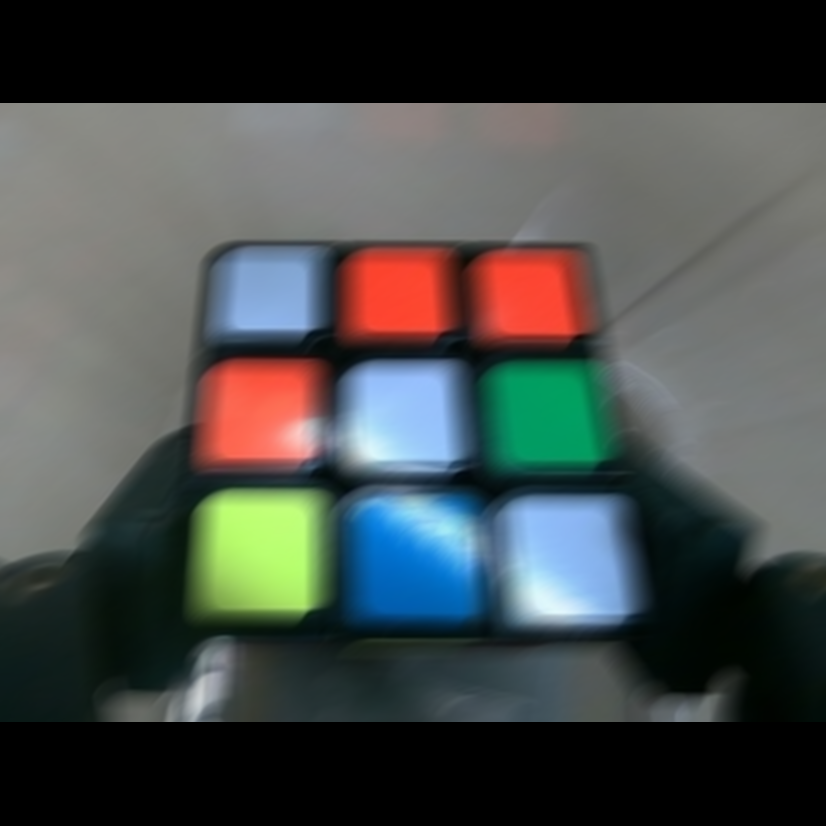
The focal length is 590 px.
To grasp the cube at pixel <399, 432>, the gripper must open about 5.7 centimetres.
